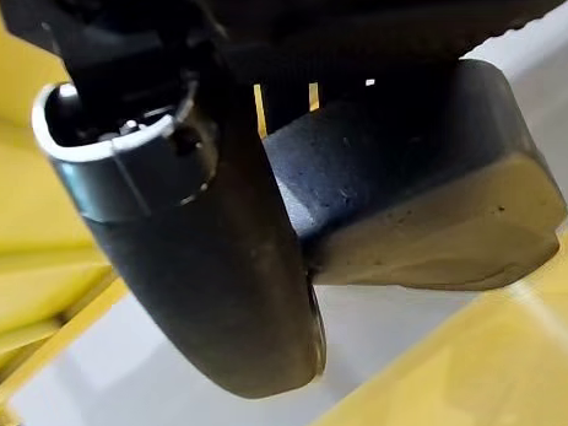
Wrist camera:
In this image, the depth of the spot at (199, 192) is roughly 0.05m.
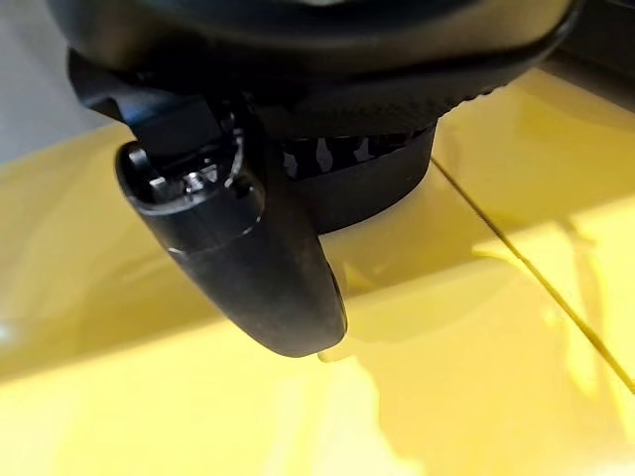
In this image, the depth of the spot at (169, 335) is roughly 0.16m.
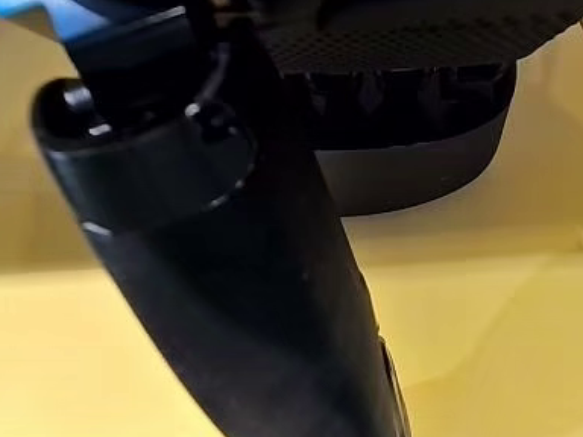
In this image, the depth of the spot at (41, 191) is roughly 0.23m.
